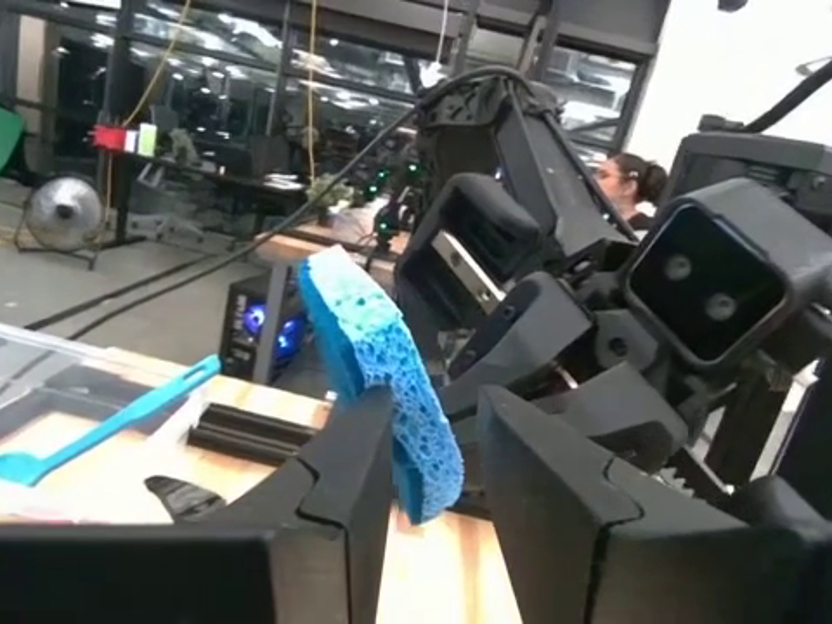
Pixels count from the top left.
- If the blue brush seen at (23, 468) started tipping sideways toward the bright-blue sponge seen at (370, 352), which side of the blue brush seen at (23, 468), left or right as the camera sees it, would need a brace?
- Right.
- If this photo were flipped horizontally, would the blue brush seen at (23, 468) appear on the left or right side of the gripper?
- Right.
